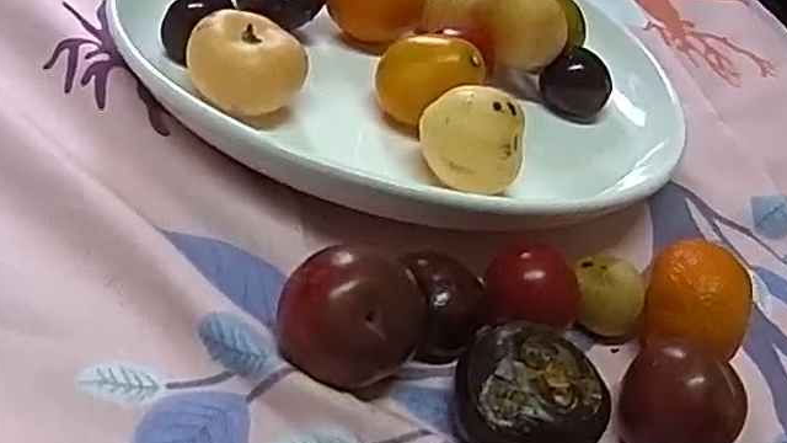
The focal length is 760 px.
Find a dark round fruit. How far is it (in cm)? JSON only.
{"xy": [348, 309], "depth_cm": 19.4}
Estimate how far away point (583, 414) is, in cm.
19.4
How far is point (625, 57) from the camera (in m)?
0.336
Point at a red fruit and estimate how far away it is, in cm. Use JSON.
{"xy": [533, 282], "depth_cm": 22.5}
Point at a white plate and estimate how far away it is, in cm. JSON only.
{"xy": [567, 176], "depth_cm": 29.1}
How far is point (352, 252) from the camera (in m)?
0.203
